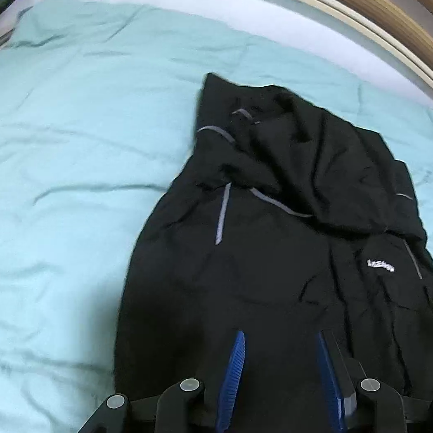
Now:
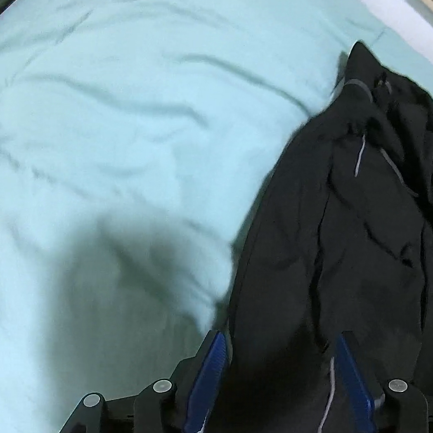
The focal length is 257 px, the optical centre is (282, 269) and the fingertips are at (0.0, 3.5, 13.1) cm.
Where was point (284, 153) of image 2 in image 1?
[132, 262]
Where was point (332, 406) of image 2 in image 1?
out of view
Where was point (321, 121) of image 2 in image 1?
[169, 198]
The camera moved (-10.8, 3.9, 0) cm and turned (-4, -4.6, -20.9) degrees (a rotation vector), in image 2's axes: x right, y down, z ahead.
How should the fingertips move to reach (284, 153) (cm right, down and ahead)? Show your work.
In image 1: (132, 262)
Lens distortion: too large to triangulate
Depth ~ 20.5 cm
Right of the camera ~ 0.2 cm
Down from the camera ~ -10.0 cm
Offset = (right, down, depth) - fingertips = (0.2, -10.0, 20.5) - (0.0, 3.5, 13.1) = (0.2, -13.5, 7.4) cm
Between the fingers? no
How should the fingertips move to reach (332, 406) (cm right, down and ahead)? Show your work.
In image 1: out of view, so can't triangulate
Depth ~ 15.7 cm
Right of the camera ~ 3.4 cm
Down from the camera ~ 9.4 cm
Offset = (right, down, depth) - fingertips = (3.4, 9.4, 15.7) - (0.0, 3.5, 13.1) = (3.4, 5.9, 2.6) cm
Between the fingers? no
